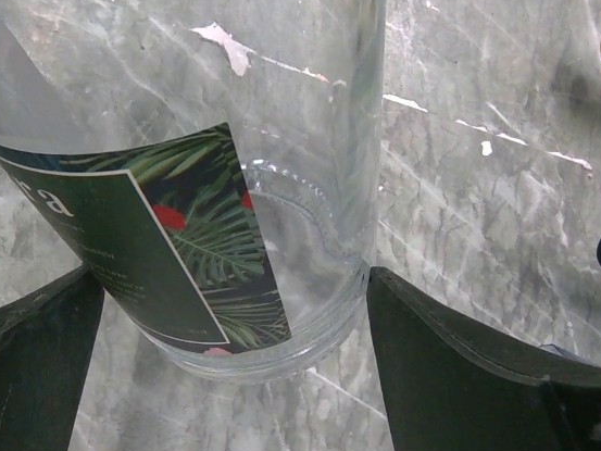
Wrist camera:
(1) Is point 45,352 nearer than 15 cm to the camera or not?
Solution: yes
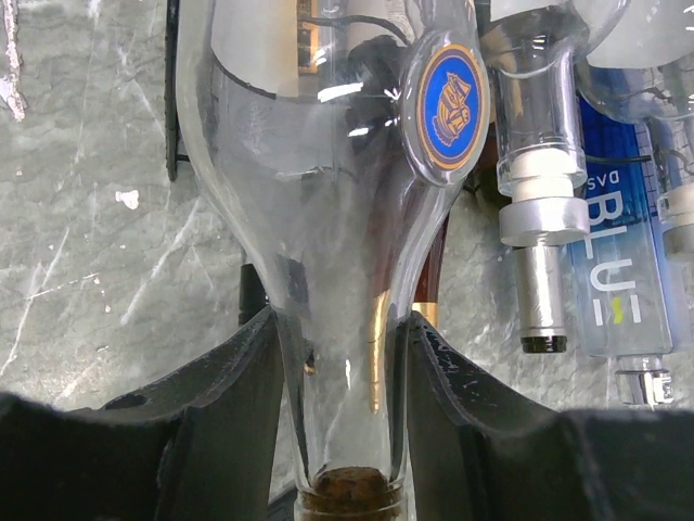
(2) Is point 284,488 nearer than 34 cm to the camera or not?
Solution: yes
